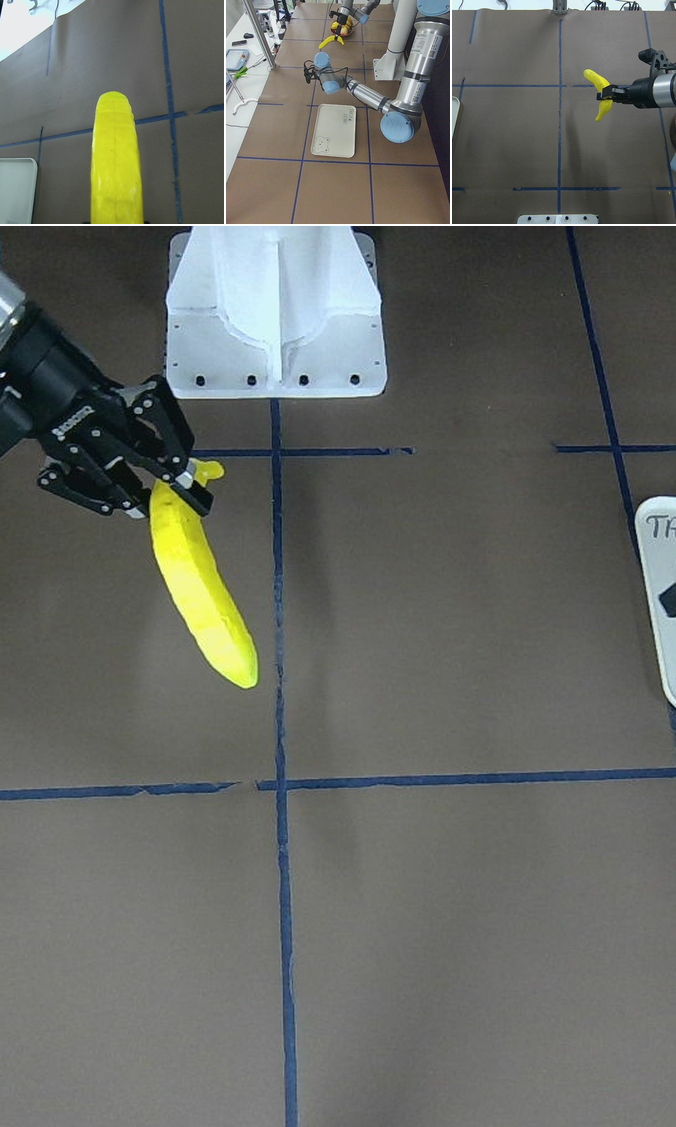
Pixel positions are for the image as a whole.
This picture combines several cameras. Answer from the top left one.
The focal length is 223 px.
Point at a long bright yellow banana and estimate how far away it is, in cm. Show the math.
Pixel: (114, 163)
Opposite edges: (91, 161), (140, 161)
Apparent size = 140 − 91 = 49 px
True size ≈ 2.7 cm
Depth = focal length × true size ÷ apparent size = 223 × 2.7 ÷ 49 = 12.3 cm
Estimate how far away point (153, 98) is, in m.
0.426
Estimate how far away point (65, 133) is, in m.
0.582
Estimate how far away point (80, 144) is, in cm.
53.3
